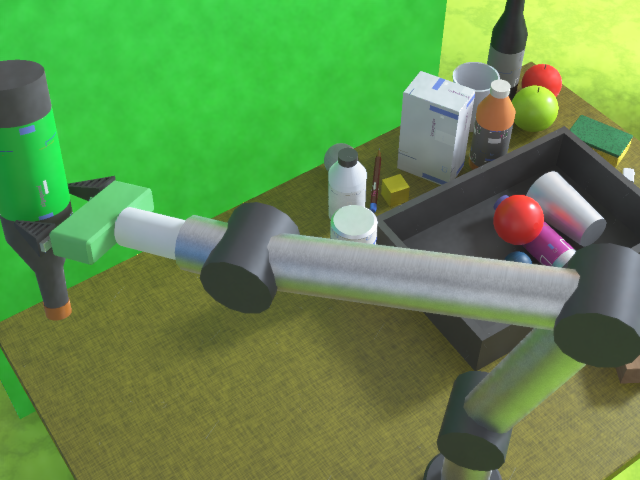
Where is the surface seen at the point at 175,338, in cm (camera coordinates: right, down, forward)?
(-20.7, 14.1, 131.7)

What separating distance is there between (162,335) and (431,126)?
1.710ft

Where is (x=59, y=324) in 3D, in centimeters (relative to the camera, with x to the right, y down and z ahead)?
(-37.8, 12.2, 133.4)

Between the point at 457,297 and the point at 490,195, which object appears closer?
the point at 457,297

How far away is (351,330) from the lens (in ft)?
4.346

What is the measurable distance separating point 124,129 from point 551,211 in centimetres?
73.2

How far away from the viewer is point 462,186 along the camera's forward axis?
1.423 m

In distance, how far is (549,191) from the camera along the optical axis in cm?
140.6

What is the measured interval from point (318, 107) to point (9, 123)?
1013 millimetres

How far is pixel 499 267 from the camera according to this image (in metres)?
0.823

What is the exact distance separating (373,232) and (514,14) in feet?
1.603

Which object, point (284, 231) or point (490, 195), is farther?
point (490, 195)

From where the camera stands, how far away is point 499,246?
142.4 cm

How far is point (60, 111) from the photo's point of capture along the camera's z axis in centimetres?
148.9

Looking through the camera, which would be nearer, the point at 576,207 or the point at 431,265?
the point at 431,265

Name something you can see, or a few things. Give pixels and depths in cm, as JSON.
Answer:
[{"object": "cup", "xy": [567, 209], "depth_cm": 138.5}]

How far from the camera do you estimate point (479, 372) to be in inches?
40.13

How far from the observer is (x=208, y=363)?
1.289 meters
